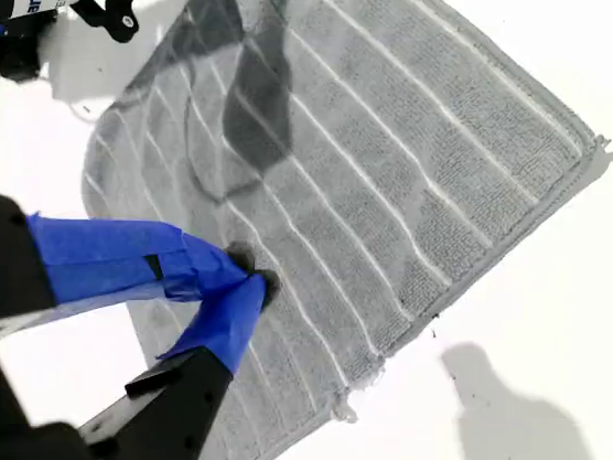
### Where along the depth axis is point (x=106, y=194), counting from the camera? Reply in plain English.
I'd estimate 16.3 in.

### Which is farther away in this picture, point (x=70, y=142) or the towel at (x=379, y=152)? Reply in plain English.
The more distant is point (x=70, y=142).

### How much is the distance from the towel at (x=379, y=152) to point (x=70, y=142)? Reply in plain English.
I get 13.5 in.

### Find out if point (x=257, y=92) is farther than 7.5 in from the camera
yes

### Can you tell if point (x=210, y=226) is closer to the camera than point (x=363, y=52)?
no

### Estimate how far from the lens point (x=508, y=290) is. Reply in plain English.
Looks like 8.0 in.

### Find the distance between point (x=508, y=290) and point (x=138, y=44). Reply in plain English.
Approximately 13.3 in.

